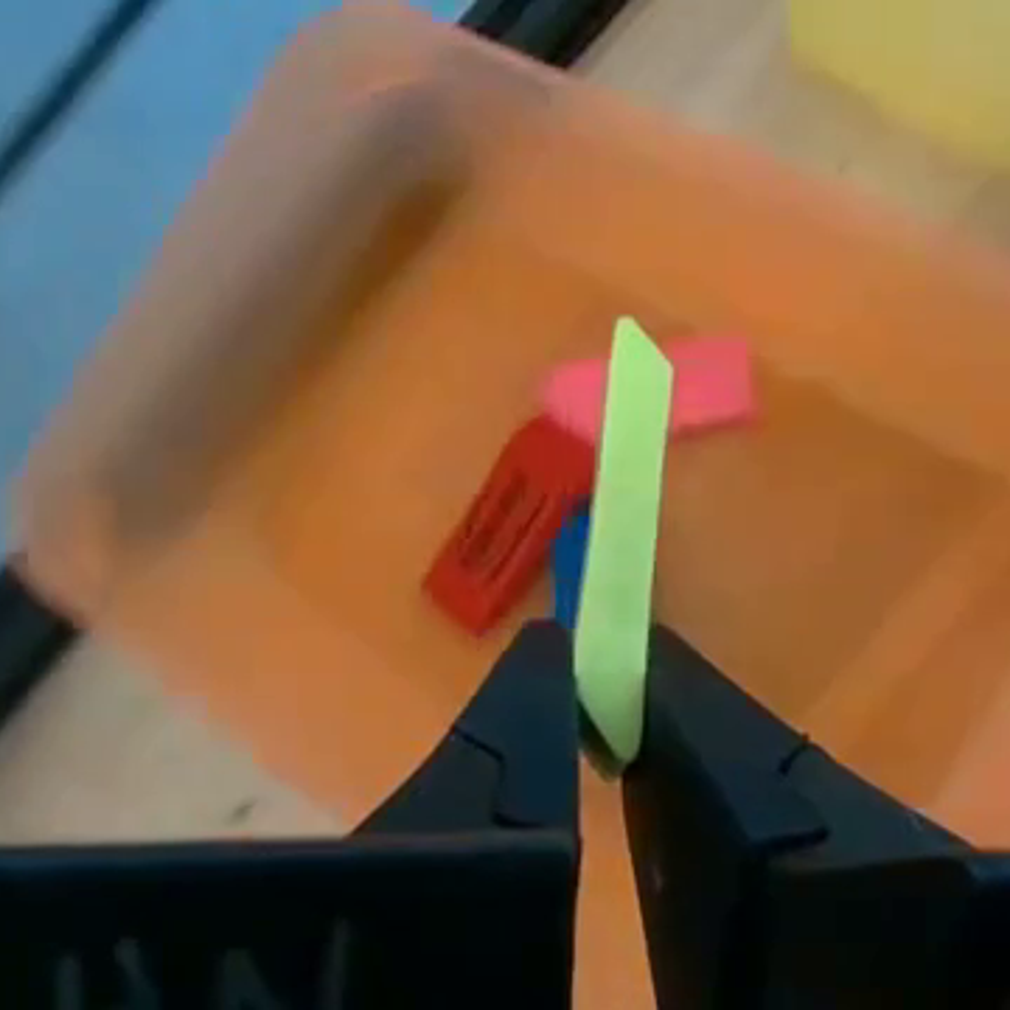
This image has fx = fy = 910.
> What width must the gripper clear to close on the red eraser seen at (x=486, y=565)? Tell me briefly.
To fit around the red eraser seen at (x=486, y=565), the fingers should spread 2.2 centimetres.
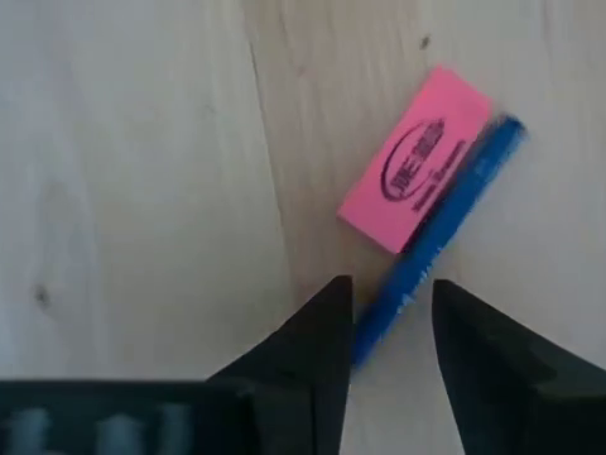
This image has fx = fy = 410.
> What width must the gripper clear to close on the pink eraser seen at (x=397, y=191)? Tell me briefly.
To fit around the pink eraser seen at (x=397, y=191), the fingers should spread 1.9 centimetres.
